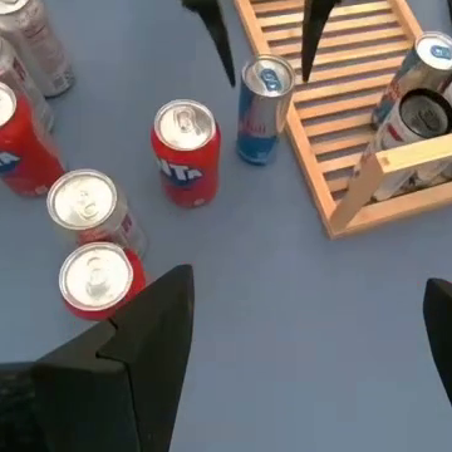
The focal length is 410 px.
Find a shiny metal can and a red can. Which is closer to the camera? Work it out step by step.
Shiny metal can: at (88, 202), depth ~ 33.0 cm
Red can: at (185, 133), depth ~ 36.8 cm
Comparison: 33.0 < 36.8
Closer to the camera: shiny metal can
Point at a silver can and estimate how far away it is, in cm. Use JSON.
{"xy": [15, 18], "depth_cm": 39.0}
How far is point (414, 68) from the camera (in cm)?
43.0
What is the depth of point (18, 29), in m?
0.395
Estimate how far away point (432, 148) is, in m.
0.344
